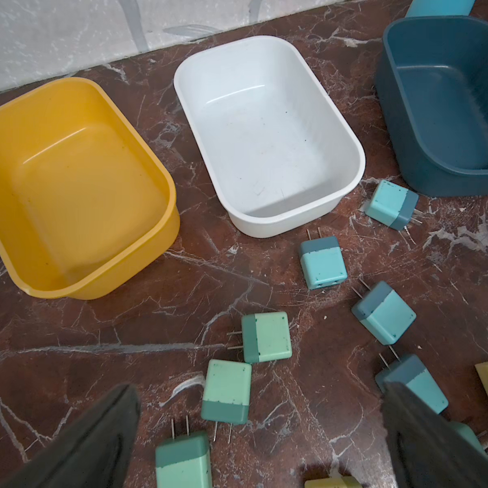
**Question:** Along the direction of approach, how far does the yellow box at (68, 185) lie ahead of the tips? Reply in plain English.
**Answer:** 27.8 cm from the fingertips.

**Question:** Which way must you shift to be aligned with the yellow box at (68, 185): left or right? Reply in plain English.
**Answer:** My answer: left.

